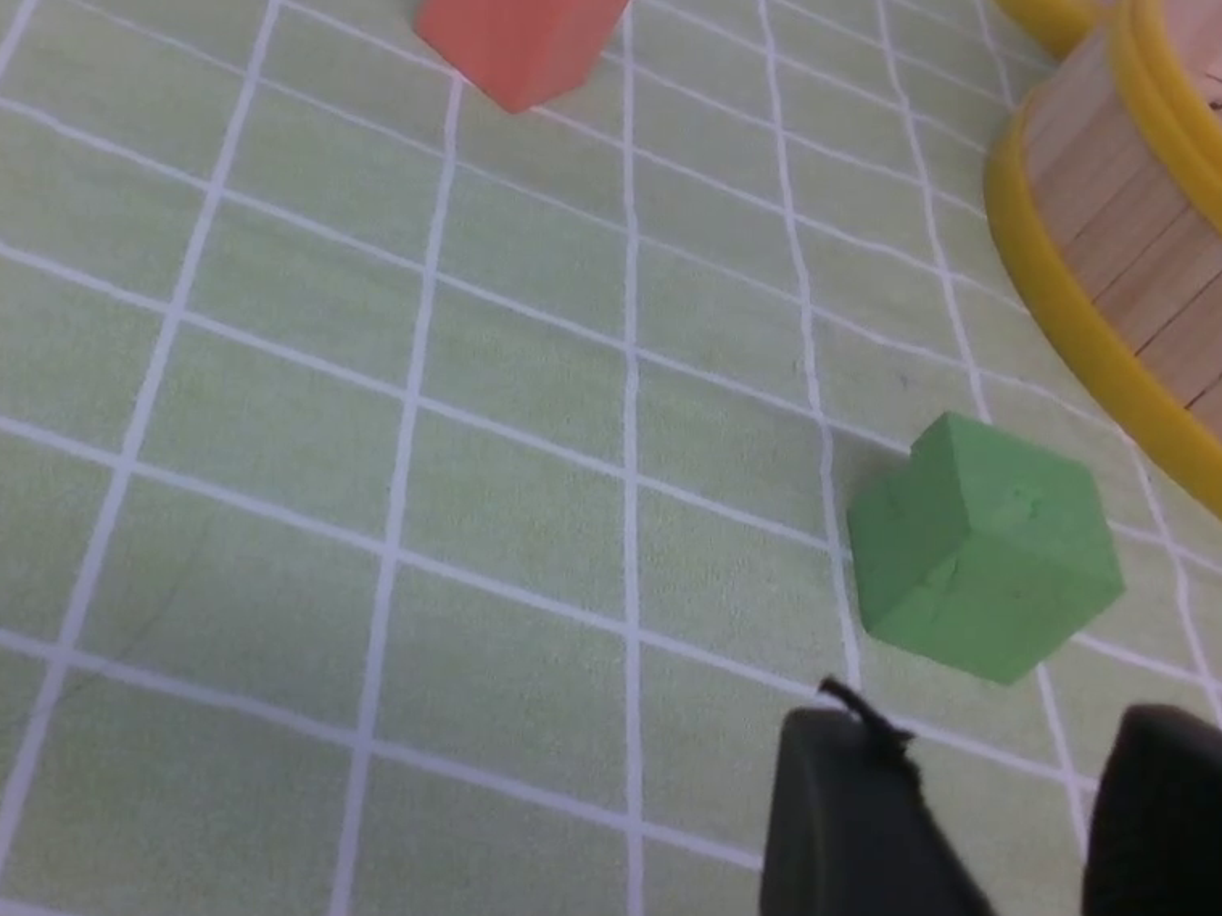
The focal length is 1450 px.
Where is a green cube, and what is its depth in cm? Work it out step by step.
Position in the image: (981, 541)
Opposite edges: (855, 499), (1108, 604)
Size in the image = sqrt((1108 - 855)^2 + (604 - 499)^2) = 274 px
True size ≈ 5.4 cm
Depth = focal length * true size / size in the image = 1450 * 5.4 / 274 = 28.6 cm
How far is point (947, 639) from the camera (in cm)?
29.2
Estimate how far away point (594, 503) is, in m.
0.287
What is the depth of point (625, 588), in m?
0.276
